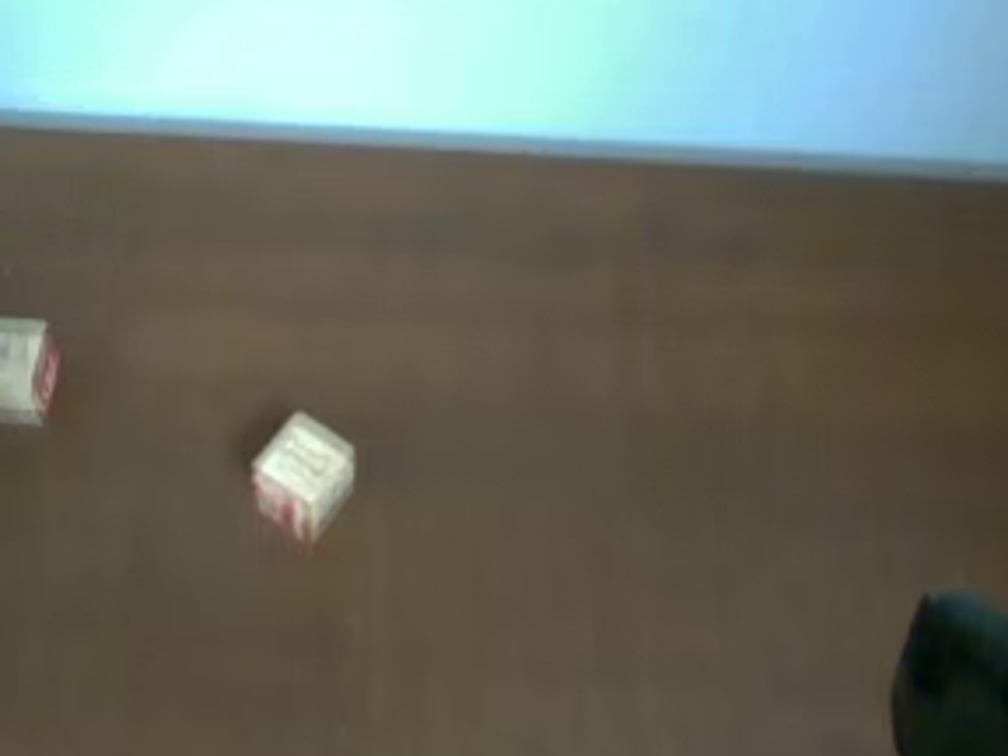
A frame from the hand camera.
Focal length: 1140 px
Prompt: How far should the jaws open to grab the block at (302, 467)?
Response: 0.038 m

Prompt: How far off is the block at (302, 467) from whoever took this picture?
Response: 0.456 m

